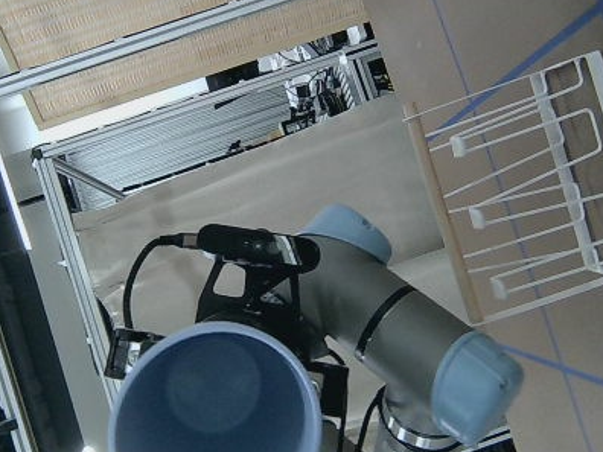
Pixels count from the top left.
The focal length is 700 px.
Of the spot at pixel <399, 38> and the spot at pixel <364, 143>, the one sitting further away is the spot at pixel <364, 143>.
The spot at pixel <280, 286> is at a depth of 0.54 meters.
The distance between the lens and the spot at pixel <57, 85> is 1.85 meters.
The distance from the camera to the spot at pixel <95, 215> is 1.95 meters.
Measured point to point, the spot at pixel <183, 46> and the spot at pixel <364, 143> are 0.57 meters apart.
